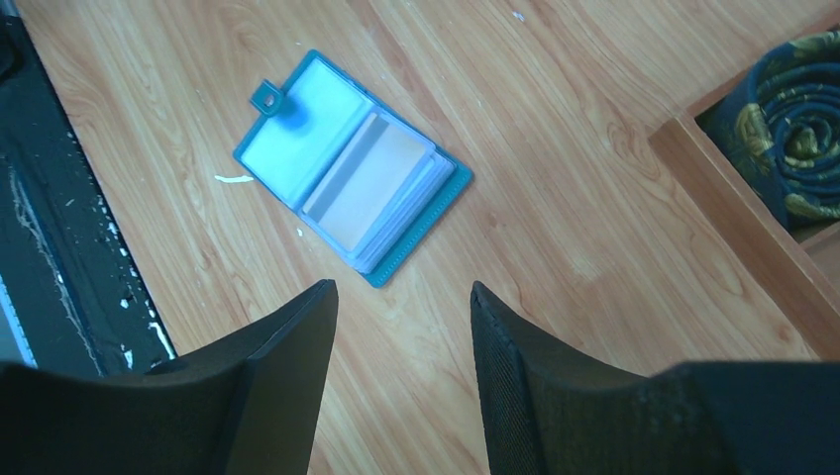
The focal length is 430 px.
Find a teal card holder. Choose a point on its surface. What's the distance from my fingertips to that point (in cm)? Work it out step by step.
Where the fingertips would meet: pixel (399, 291), depth ≈ 14.9 cm
Teal card holder: pixel (301, 177), depth ≈ 30.7 cm
Ahead = object depth − fingertip depth = 30.7 − 14.9 = 15.8 cm
Right of the fingertips ≈ -7.7 cm
Down from the fingertips ≈ -6.1 cm
Distance = √(ahead² + right² + down²) = √(15.8² + (-7.7)² + (-6.1)²) = 18.6 cm
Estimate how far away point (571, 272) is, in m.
0.28
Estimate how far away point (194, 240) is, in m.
0.34
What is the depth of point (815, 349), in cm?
24.4
